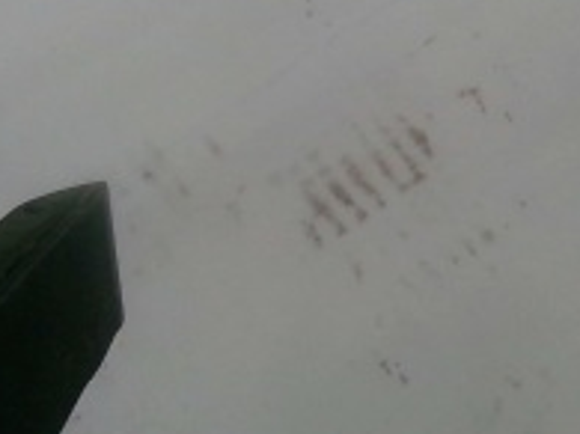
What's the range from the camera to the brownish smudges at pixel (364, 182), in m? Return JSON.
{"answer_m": 0.297}
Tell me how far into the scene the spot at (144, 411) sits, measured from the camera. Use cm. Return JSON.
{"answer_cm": 29.4}
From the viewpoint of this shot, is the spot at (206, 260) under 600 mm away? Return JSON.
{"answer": true}
